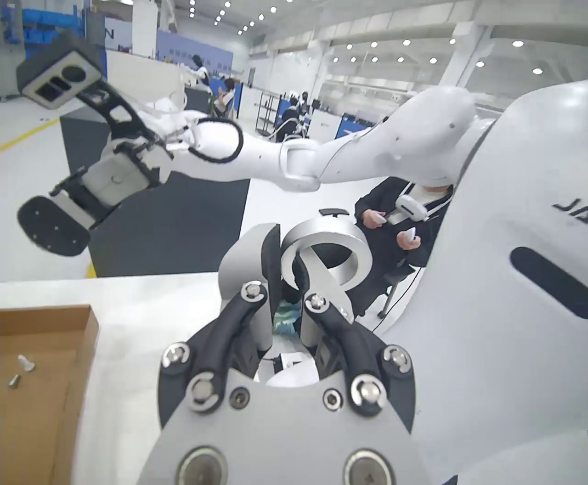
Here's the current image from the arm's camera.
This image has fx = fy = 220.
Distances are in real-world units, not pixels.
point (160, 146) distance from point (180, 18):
7.93 m
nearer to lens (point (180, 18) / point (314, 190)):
point (314, 190)
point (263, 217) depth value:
2.38 m
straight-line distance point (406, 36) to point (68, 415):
7.68 m
